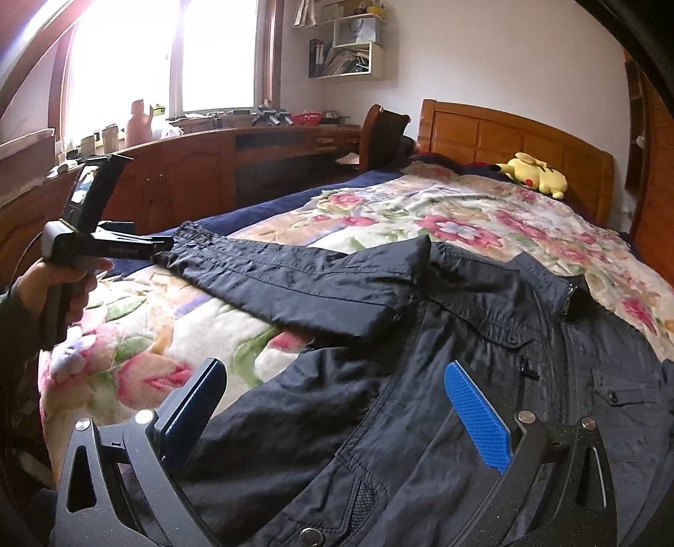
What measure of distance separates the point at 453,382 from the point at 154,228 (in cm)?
107.2

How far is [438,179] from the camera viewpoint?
1.144m

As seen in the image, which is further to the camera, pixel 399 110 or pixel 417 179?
pixel 399 110

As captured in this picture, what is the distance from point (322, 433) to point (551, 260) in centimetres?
62.8

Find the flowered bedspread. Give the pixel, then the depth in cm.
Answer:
(442, 215), 65.0 cm

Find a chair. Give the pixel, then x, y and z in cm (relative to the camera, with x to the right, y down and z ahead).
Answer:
(383, 135), at (23.9, -77.3, 113.4)

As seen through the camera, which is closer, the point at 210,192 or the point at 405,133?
the point at 210,192

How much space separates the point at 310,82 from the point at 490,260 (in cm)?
202.7

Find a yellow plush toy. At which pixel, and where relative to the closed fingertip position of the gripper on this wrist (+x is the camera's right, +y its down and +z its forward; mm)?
[535,175], offset (1083, -664, 891)

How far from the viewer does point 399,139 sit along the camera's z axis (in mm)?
1293

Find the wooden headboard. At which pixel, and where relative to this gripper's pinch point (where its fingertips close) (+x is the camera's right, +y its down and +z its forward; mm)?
(506,131), offset (1053, -1026, 1023)

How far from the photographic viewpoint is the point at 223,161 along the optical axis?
950 mm

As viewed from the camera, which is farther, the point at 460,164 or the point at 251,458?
the point at 460,164

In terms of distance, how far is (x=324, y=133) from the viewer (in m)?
1.415

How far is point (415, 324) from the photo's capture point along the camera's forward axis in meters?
0.258

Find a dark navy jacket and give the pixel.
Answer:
(485, 379)

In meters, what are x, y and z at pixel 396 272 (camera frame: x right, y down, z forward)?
(0.074, -0.022, 0.315)

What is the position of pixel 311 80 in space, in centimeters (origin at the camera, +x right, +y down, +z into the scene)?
(-19.3, -164.3, 157.0)

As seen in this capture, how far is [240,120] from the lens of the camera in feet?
3.995

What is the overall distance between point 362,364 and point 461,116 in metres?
1.777

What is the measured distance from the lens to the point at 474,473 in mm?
129

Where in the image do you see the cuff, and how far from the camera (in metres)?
(185, 240), 0.413 metres

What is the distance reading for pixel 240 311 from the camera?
11.54 inches
